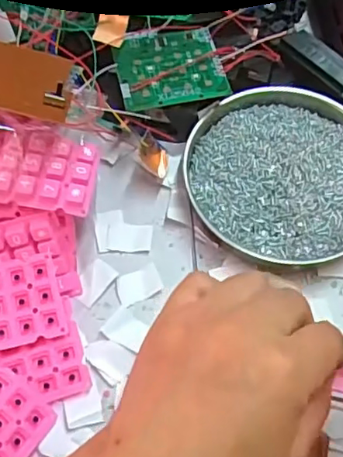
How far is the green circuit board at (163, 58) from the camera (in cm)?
38.7
